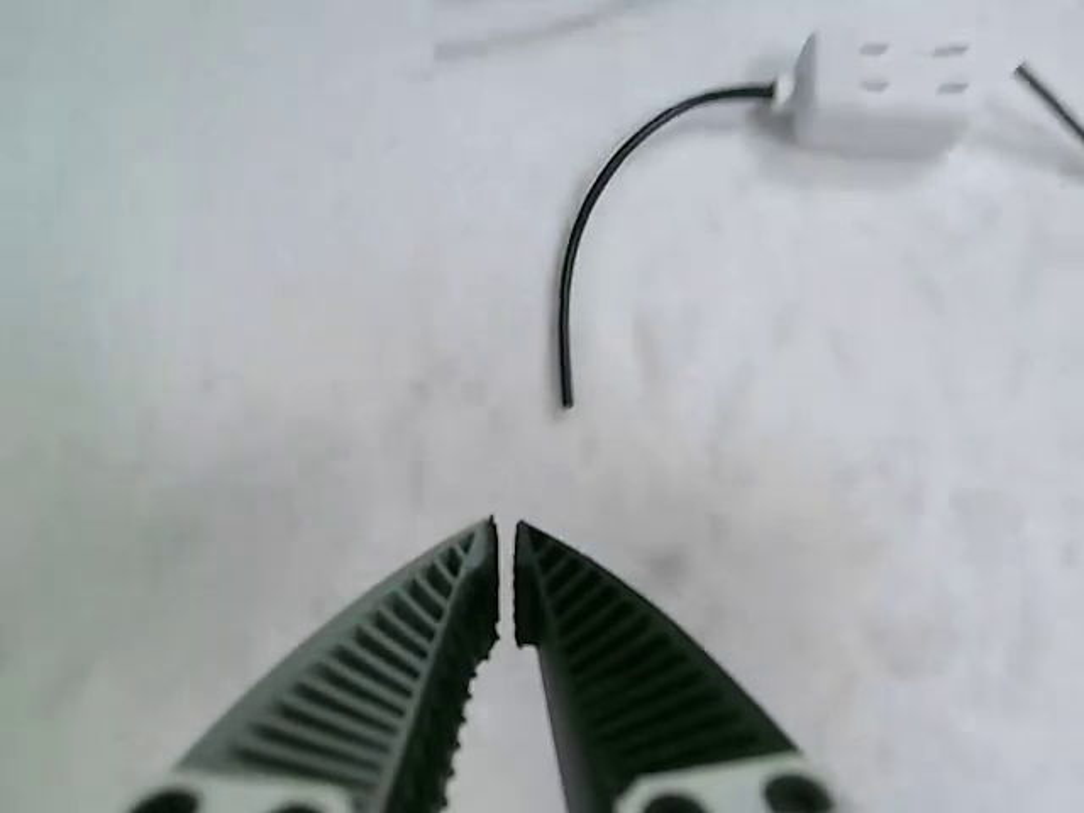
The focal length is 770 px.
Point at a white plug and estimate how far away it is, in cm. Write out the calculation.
Position in the image: (859, 94)
Endpoints: (779, 89), (976, 101)
Span in the image = sqrt((976 - 779)**2 + (101 - 89)**2) = 197 px
Actual span ~ 4.9 cm
Distance = focal length * actual span / span in the image = 770 * 4.9 / 197 = 19.2 cm
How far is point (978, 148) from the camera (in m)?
0.198
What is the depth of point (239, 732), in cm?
8.1
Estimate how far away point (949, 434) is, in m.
0.188
